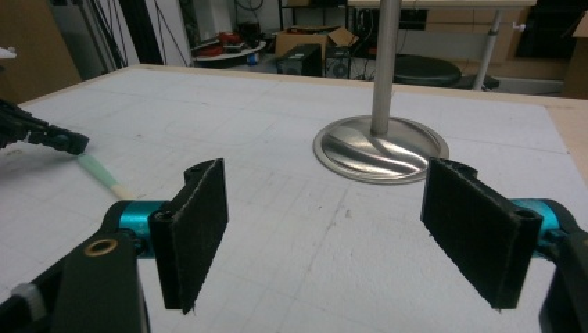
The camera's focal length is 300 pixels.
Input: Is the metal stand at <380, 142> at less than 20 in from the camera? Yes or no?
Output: Yes.
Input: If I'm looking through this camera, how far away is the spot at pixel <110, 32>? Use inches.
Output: Roughly 51.7 in from the viewpoint.
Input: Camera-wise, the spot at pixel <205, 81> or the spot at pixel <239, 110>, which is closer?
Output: It looks like the spot at pixel <239, 110> is nearer.
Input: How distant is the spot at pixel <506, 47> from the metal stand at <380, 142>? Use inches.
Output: It comes to 92.7 in.
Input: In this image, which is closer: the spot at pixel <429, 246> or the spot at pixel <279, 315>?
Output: Closer: the spot at pixel <279, 315>
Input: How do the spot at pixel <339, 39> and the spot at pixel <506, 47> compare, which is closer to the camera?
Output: It's the spot at pixel <506, 47>.
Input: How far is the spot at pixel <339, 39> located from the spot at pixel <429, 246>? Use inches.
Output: I get 104.5 in.
